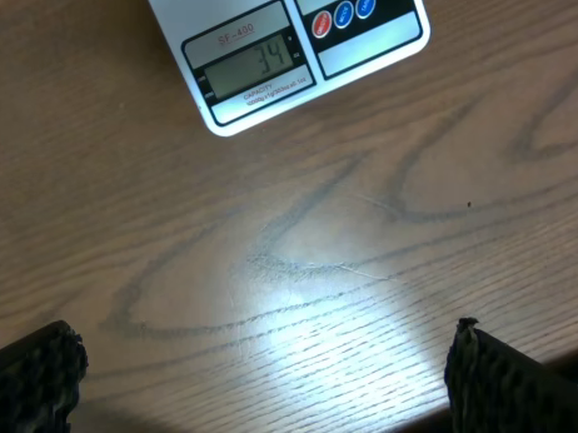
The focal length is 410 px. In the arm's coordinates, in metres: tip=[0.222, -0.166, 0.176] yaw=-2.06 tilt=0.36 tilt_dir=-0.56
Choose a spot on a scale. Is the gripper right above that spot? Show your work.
Scale: pixel (392, 39)
Going straight down, the gripper lands at: (260, 232)
Error right in the image ≈ 0.080 m
Error up in the image ≈ 0.123 m
Image right, in the arm's axes = (cos(yaw), sin(yaw)) = (cos(-2.06), sin(-2.06)) = (-0.470, -0.883)
Image up, in the arm's axes = (-sin(yaw), cos(yaw)) = (0.883, -0.470)
Move = error right * image right + error up * image up = 0.080 * (-0.470, -0.883) + 0.123 * (0.883, -0.470) = (0.071, -0.128) m
Target = tip + move = (0.222, -0.166) + (0.071, -0.128) = (0.293, -0.294) m
Distance to move = sqrt(0.071^2 + (-0.128)^2) = 0.146 m
Lined up (within 0.02 m)? 0.146 >= 0.02, so no
